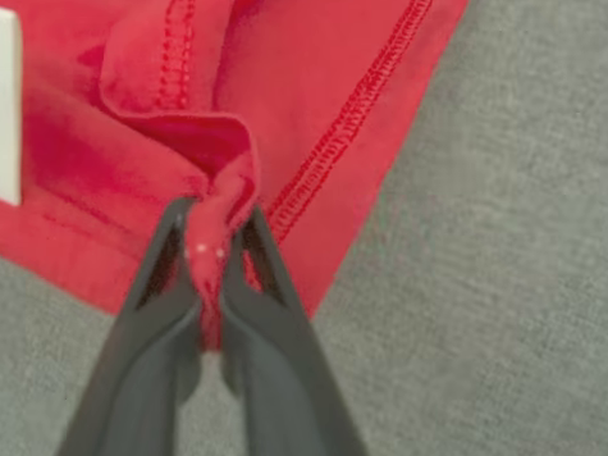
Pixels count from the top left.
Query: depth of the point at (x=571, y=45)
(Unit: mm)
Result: Around 209 millimeters.
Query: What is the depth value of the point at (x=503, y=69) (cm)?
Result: Around 20.9 centimeters.
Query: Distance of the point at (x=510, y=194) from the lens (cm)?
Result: Around 20.4 centimeters.
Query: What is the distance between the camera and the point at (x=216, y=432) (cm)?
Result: Around 20.2 centimeters.
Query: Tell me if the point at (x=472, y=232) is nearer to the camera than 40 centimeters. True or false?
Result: True.
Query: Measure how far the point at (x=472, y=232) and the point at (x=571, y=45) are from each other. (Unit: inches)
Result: Around 2.6 inches.
